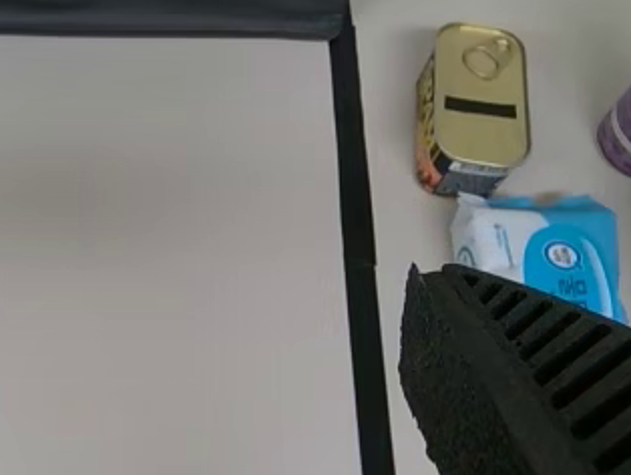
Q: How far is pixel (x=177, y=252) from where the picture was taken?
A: 0.469 meters
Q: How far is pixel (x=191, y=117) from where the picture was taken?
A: 0.511 meters
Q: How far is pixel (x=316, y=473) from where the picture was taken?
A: 0.429 meters
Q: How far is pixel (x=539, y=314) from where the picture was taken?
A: 0.105 meters
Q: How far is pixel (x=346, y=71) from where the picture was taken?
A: 0.547 meters
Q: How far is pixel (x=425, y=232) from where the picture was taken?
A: 0.503 meters
